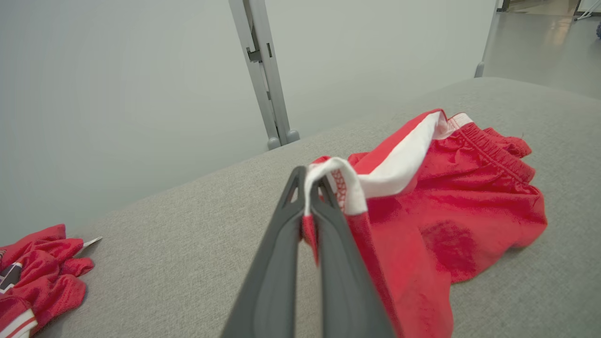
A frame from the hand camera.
(1) Which one is deeper in the image, point (x=502, y=241) or the shorts at (x=445, y=202)?
a: the shorts at (x=445, y=202)
b: point (x=502, y=241)
Solution: a
(2) What is the depth value of point (x=473, y=198)?
a: 10 centimeters
b: 23 centimeters
c: 5 centimeters
d: 49 centimeters
Solution: b
(3) What's the z-distance of point (x=531, y=129) from the camera?
a: 16 centimeters
b: 34 centimeters
Solution: b
(4) What distance is point (x=556, y=112) from the camera at?
a: 24 centimeters
b: 38 centimeters
c: 59 centimeters
Solution: b
